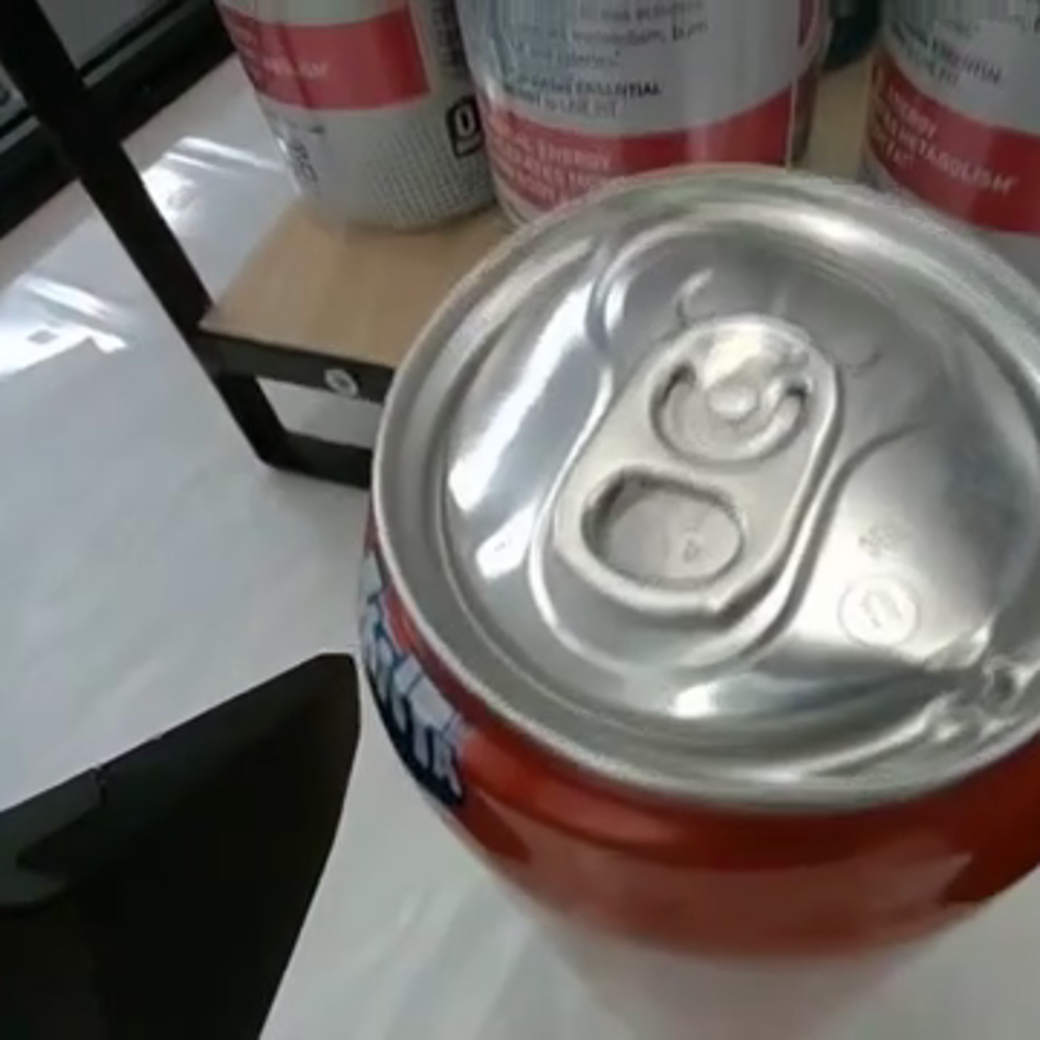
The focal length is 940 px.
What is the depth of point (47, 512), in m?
0.229
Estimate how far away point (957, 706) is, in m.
0.061
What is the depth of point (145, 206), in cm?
16.8
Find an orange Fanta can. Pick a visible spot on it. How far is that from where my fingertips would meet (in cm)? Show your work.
Where the fingertips would meet: pixel (672, 694), depth ≈ 11.0 cm
Orange Fanta can: pixel (752, 590), depth ≈ 6.4 cm
Forward = object depth - fingertip depth = 6.4 - 11.0 = -4.6 cm
Right of the fingertips ≈ 0.1 cm
Down from the fingertips ≈ -1.5 cm
Distance = √(forward² + right² + down²) = √((-4.6)² + 0.1² + (-1.5)²) = 4.8 cm
